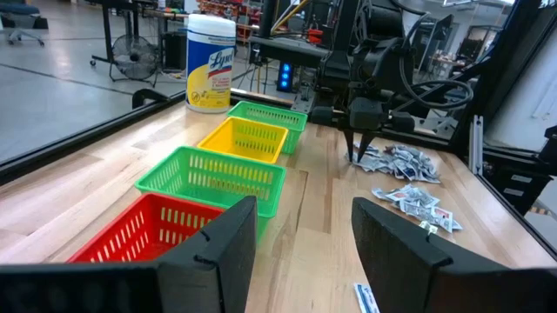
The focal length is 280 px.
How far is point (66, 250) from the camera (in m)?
0.261
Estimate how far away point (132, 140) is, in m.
0.449
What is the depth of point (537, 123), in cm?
63.7
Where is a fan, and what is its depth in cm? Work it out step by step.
Position in the image: (134, 52)
Edges: (113, 57), (157, 57)
Size in the image = 157 - 113 = 44 px
Actual size ~ 50.5 cm
Distance = focal length * actual size / size in the image = 280 * 50.5 / 44 = 321.4 cm
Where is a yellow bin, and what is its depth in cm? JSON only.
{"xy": [244, 138], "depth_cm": 49.9}
